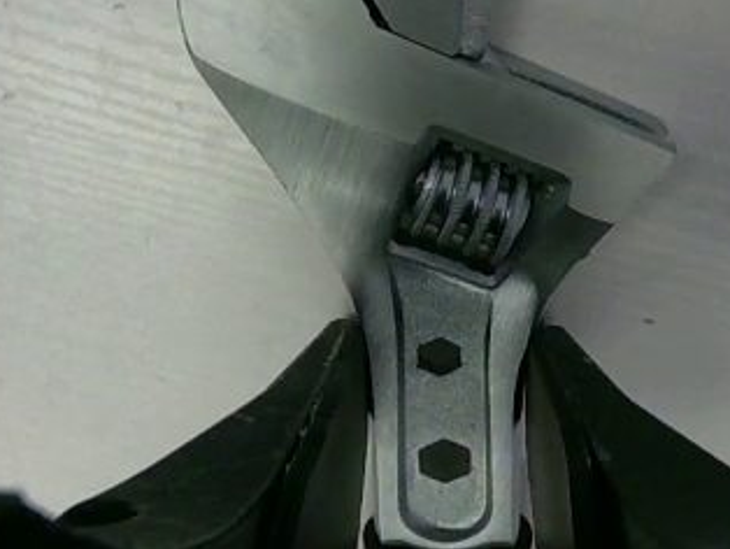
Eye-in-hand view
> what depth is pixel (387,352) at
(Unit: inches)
About 5.3 inches
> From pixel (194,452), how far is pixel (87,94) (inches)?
About 2.5 inches
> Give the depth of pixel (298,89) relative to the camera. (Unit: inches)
About 4.6 inches
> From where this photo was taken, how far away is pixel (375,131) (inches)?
About 4.7 inches
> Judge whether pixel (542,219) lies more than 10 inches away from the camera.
No
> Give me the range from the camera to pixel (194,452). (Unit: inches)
About 3.7 inches
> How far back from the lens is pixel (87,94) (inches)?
About 5.3 inches
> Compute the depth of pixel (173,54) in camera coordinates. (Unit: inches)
About 5.1 inches
